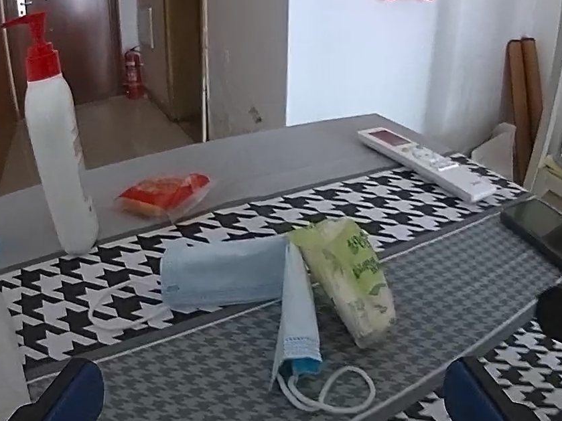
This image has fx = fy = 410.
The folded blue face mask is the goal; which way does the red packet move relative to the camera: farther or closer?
Closer.

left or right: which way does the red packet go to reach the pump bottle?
Left.

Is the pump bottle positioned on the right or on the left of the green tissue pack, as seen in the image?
Left.

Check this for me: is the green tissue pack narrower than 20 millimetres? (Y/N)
N.

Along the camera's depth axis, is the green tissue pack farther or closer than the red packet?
Closer.

